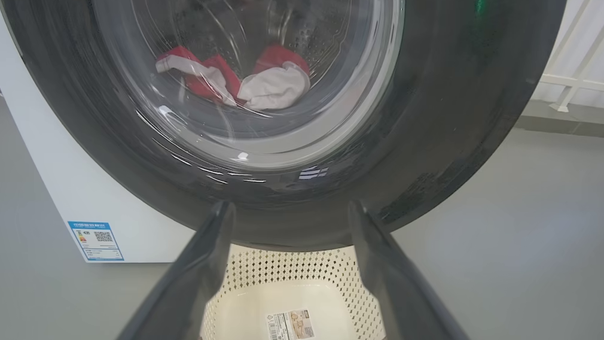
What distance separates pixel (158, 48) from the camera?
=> About 15.1 inches
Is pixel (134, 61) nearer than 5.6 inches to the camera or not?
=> No
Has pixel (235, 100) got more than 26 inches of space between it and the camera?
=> No
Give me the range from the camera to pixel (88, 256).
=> About 21.3 inches
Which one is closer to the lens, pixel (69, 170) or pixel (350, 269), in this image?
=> Pixel (69, 170)
